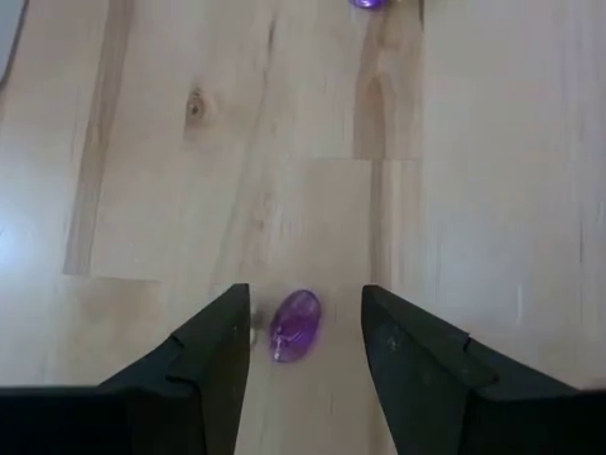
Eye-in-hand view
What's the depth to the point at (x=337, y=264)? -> 13.6 cm
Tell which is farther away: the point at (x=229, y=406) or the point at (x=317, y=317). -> the point at (x=317, y=317)
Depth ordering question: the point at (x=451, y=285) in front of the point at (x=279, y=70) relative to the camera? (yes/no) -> yes
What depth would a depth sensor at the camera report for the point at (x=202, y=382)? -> 5.8 cm
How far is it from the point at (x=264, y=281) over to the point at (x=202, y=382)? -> 8.0 cm
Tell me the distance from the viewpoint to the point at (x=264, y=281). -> 13.9 cm
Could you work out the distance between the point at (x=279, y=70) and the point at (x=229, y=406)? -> 12.1 cm
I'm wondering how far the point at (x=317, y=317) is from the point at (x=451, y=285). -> 4.3 cm
